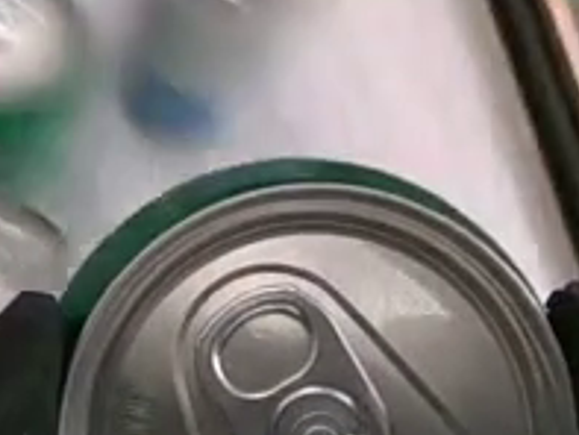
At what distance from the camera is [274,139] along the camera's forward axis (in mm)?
427

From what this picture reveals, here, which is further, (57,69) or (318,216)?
(57,69)

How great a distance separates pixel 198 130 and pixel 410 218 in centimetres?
29.4

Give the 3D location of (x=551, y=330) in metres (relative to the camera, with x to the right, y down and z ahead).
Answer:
(0.027, 0.012, 0.102)

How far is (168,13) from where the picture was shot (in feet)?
1.042

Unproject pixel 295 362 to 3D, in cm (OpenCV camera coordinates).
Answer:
(0.0, 1.4, 9.6)

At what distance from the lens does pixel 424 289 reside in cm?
9.8

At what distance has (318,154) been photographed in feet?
1.415

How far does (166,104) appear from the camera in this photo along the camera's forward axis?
1.211 feet

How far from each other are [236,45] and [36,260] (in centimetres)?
10.1

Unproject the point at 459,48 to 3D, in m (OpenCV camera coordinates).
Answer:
(0.083, -0.083, 0.470)

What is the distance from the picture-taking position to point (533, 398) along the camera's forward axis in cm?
9.9

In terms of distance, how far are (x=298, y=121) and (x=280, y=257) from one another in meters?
0.340

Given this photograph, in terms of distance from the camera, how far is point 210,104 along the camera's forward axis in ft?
1.177

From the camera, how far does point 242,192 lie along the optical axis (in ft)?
0.317

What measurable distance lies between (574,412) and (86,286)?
0.051 metres

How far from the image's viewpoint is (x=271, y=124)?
0.428m

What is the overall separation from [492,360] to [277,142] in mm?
333
